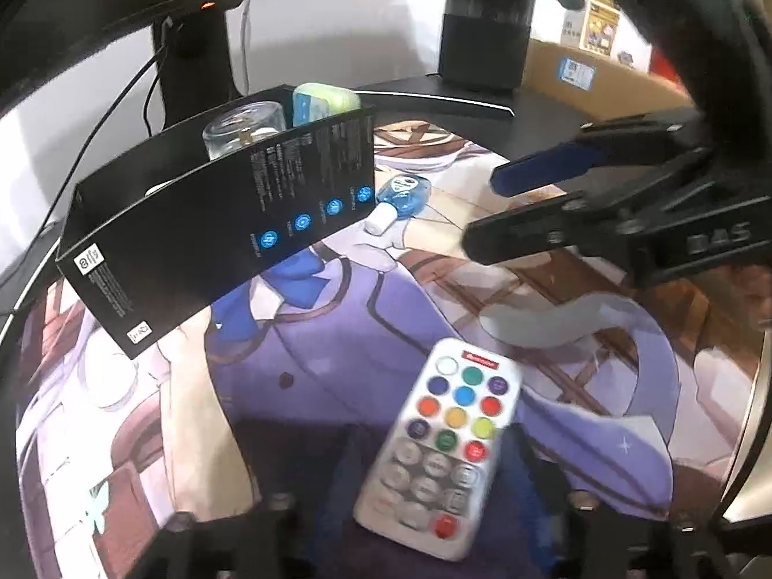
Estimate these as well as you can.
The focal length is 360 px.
### Set the gripper width for the white remote: how wide is it, in inches?
1.6

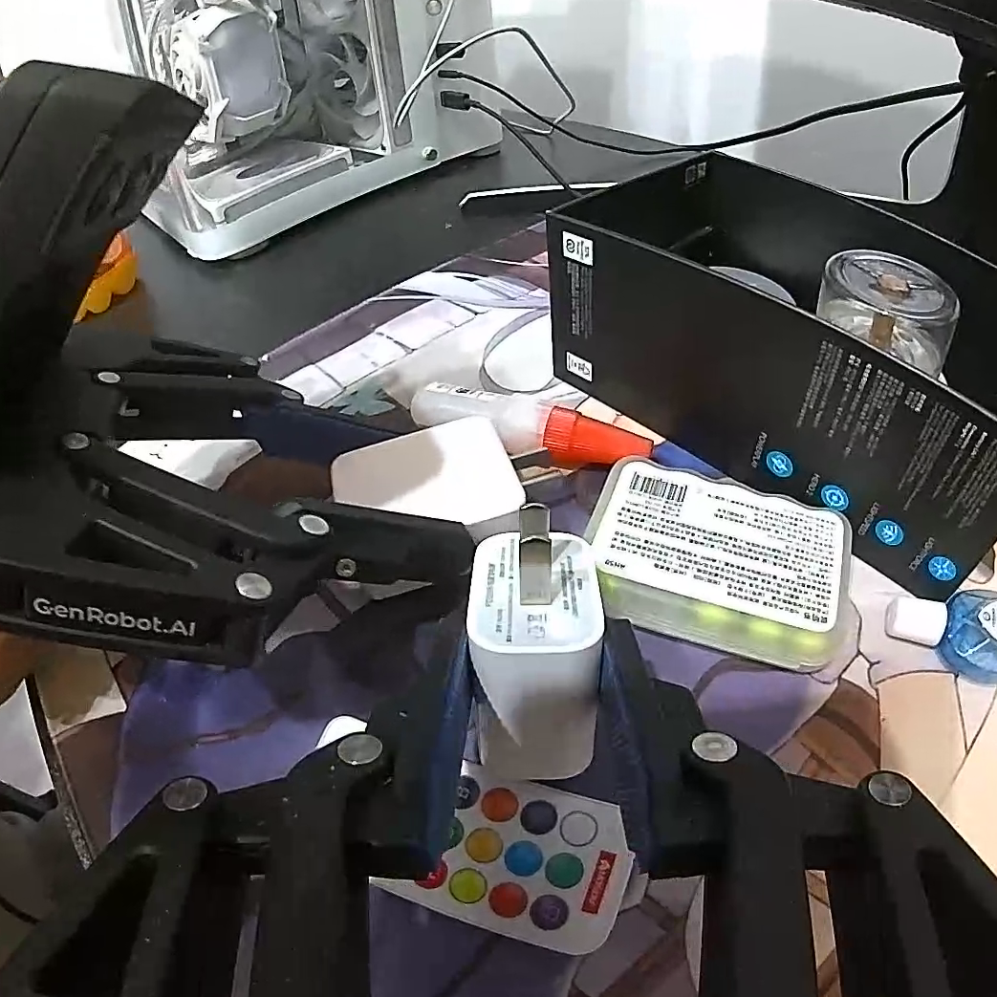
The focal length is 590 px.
### Set the gripper width for the white plug charger: how wide is it, in inches?
1.0

